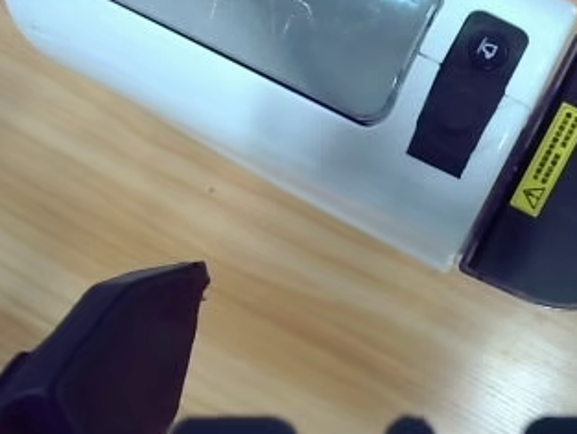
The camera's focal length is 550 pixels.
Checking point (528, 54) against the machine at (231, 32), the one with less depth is point (528, 54).
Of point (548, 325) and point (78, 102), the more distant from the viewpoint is point (78, 102).
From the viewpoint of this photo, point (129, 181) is 44.9 cm away.
